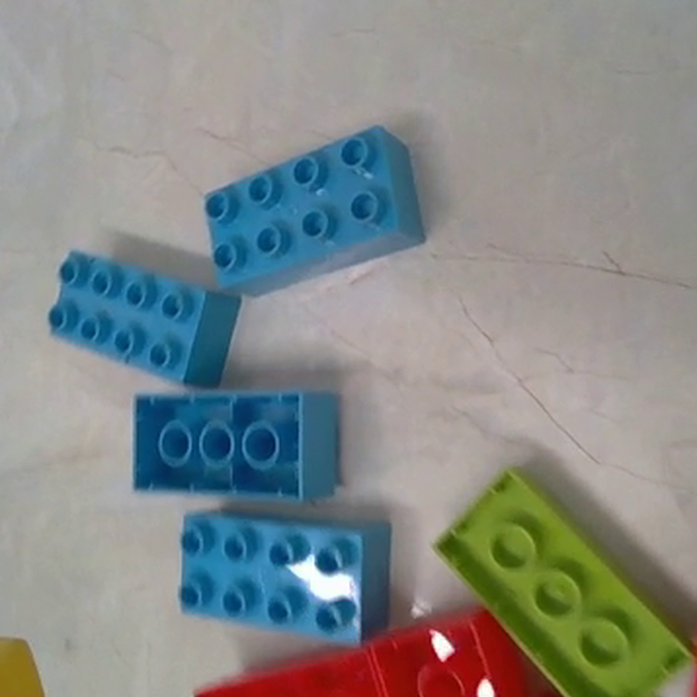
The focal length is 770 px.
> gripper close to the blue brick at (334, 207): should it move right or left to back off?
right
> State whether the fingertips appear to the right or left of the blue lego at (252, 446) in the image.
right
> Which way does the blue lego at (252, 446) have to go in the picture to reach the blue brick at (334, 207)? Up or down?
up
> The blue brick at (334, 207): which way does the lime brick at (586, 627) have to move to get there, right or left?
left
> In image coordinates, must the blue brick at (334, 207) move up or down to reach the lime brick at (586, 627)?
down
